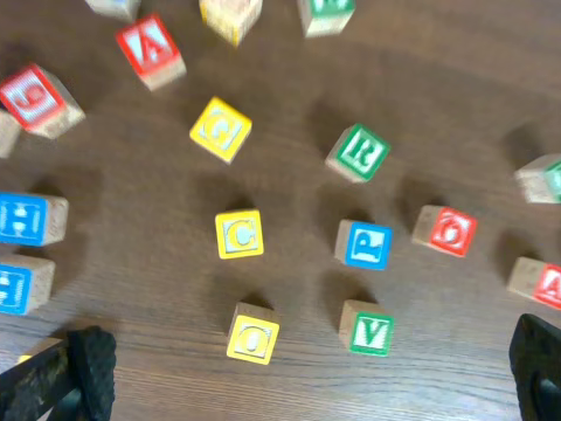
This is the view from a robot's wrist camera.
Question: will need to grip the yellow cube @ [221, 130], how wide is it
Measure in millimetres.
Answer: 33 mm

